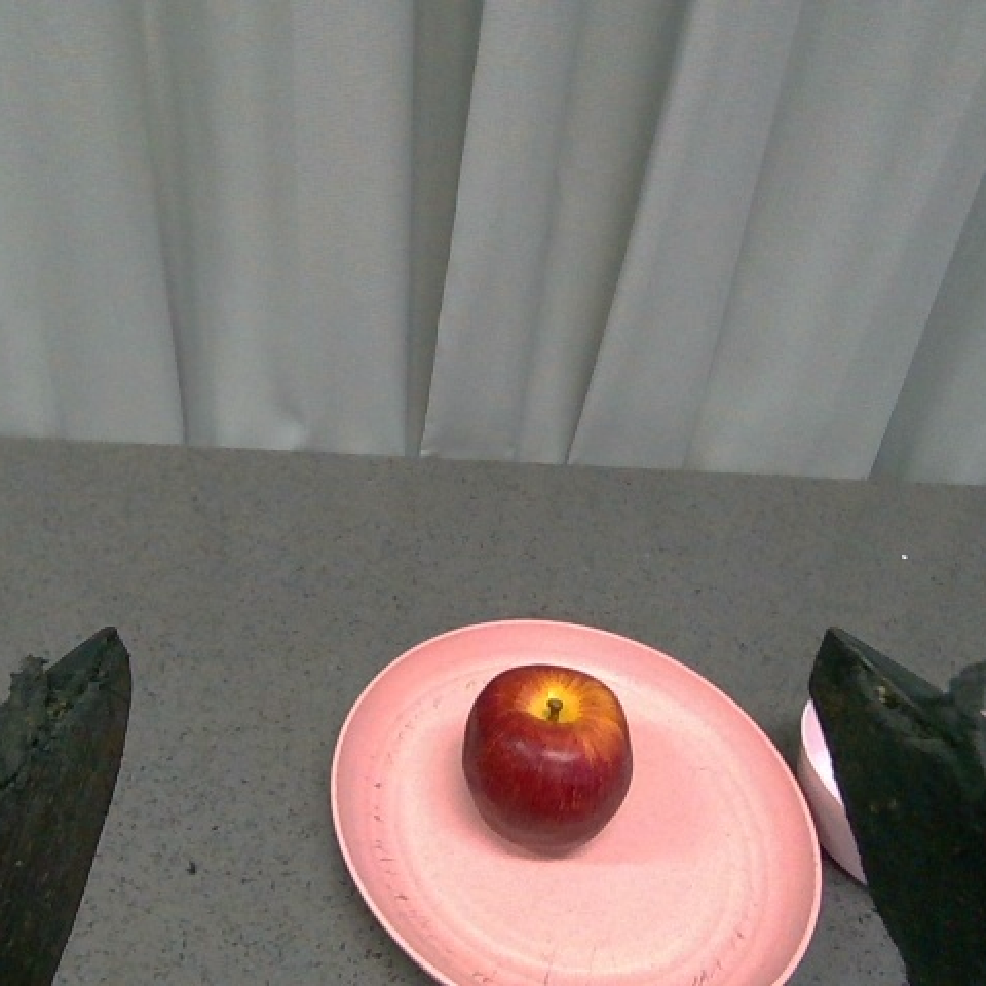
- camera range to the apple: 35.1 centimeters
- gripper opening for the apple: 7.4 centimeters
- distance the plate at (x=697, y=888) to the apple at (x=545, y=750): 10.7 centimeters
